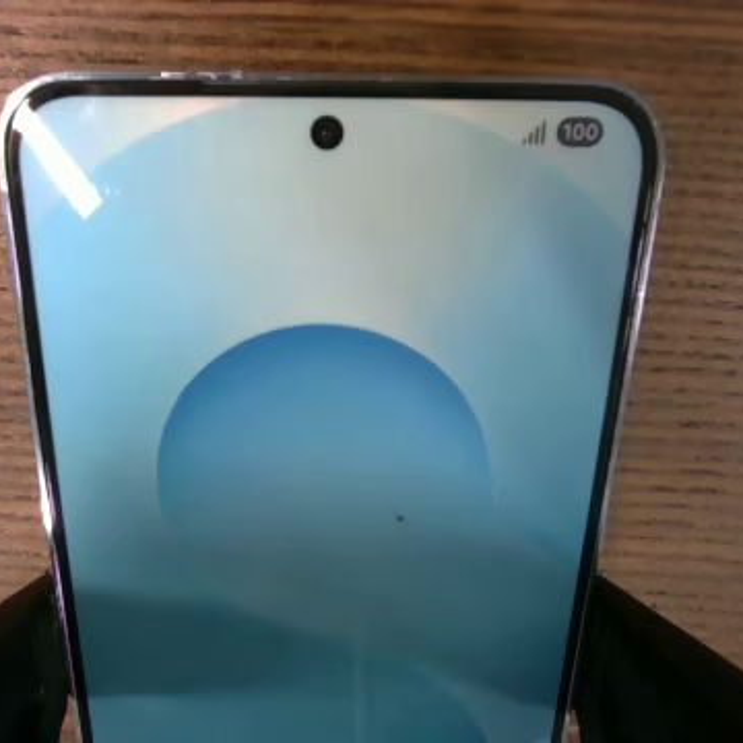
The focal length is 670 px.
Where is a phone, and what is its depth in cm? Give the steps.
Location: (333, 256)
Edge pixels: (34, 407), (622, 407)
Apparent size = 622 - 34 = 588 px
Physical size: about 6.7 cm
Depth = focal length * physical size / apparent size = 670 * 6.7 / 588 = 7.6 cm
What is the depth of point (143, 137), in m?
0.066
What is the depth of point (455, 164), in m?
0.068
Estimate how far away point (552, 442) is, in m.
0.077
